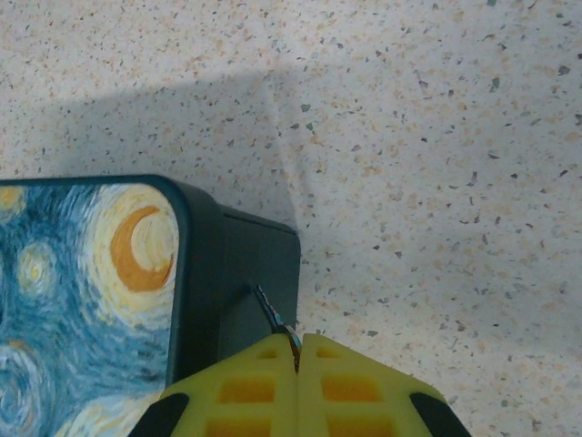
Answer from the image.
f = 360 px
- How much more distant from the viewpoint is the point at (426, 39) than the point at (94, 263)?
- 5.1 centimetres
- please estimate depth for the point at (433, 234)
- 12.9 centimetres
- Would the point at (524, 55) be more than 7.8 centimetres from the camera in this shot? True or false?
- True
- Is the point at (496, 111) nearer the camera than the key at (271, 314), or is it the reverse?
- The key at (271, 314)
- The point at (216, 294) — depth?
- 8.6 centimetres
